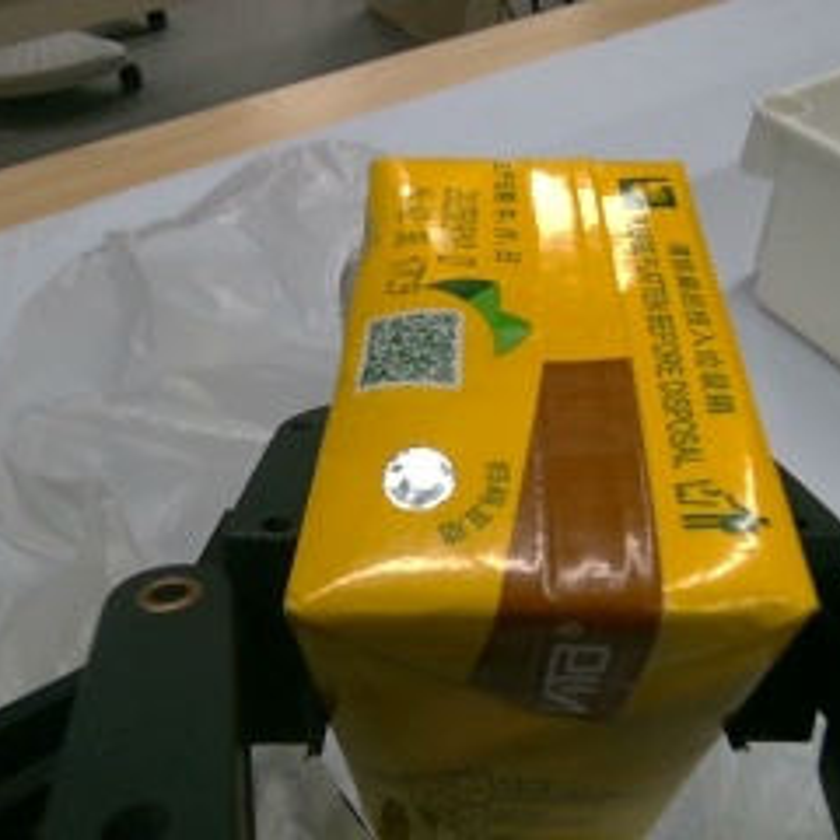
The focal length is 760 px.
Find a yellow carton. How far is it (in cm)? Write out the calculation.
Pixel: (540, 456)
Edges: (313, 500), (782, 500)
Span in pixels = 782 - 313 = 469 px
True span ~ 4.2 cm
Distance from the camera = focal length * true span / span in pixels = 760 * 4.2 / 469 = 6.8 cm
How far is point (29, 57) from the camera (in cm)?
161.2
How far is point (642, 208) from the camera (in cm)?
9.2
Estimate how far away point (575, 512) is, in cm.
6.6
